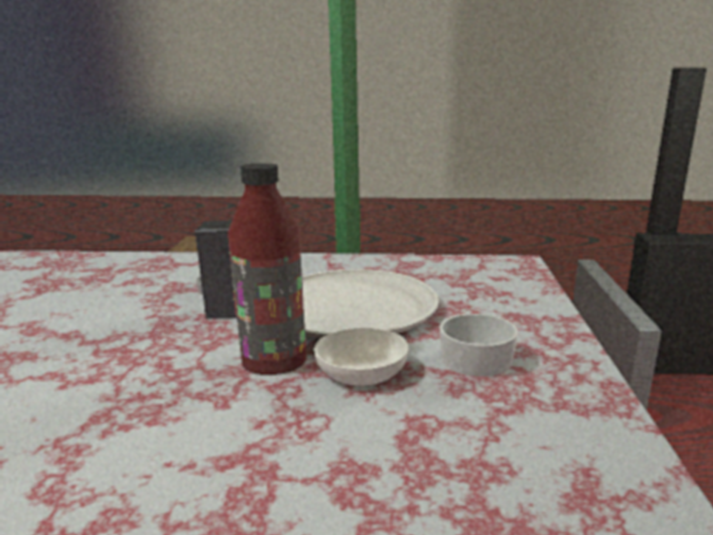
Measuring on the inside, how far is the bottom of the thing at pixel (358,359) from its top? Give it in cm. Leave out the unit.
2.0
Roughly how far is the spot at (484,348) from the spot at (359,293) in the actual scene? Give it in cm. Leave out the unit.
22.8
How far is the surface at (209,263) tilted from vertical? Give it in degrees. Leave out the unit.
0
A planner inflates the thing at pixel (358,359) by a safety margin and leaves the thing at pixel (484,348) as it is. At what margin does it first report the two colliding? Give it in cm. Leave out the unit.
3.2
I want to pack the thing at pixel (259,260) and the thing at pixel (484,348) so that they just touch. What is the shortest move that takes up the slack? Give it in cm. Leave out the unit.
12.2
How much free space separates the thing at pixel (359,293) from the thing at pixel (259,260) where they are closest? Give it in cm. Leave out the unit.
1.0
